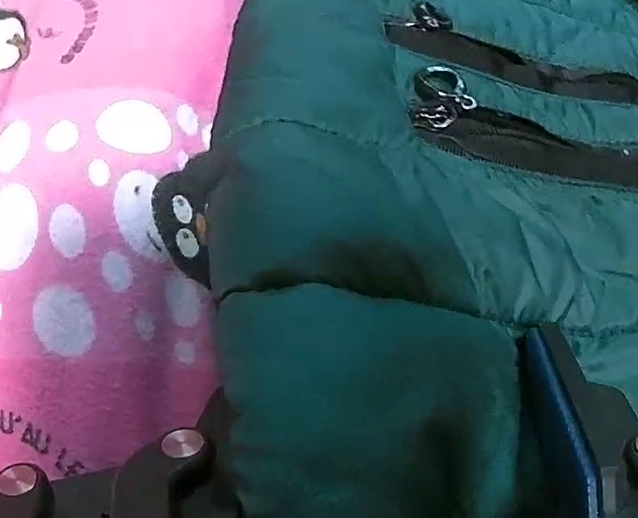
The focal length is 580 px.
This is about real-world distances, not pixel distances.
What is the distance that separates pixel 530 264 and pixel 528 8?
0.126 m

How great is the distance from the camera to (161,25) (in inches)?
6.42

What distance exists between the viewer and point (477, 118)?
147mm

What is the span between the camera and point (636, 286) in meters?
0.125

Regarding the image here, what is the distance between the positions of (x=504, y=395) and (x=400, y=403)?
0.023 metres

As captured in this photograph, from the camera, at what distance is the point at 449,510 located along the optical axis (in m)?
0.091

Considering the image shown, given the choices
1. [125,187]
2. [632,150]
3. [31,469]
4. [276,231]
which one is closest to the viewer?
[31,469]

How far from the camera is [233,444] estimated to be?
0.087 metres

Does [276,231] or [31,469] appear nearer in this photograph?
[31,469]

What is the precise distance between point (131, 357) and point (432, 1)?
146 mm

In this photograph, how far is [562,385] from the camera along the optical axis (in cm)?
9.2

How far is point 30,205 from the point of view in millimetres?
123

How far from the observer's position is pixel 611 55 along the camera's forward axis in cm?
19.5

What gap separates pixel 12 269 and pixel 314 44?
0.321 feet

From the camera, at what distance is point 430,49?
162 mm

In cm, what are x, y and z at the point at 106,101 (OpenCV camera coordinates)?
(-5.7, -4.0, 14.1)

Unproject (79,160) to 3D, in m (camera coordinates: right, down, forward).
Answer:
(-0.059, -0.022, 0.131)

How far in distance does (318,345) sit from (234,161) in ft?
0.158

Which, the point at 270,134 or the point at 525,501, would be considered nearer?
the point at 525,501

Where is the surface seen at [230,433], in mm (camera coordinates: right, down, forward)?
(-15, 28, 90)

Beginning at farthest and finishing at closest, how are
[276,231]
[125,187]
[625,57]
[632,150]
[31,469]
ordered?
[625,57] → [632,150] → [125,187] → [276,231] → [31,469]

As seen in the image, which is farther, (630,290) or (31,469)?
(630,290)

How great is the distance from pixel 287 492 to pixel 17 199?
0.091 m
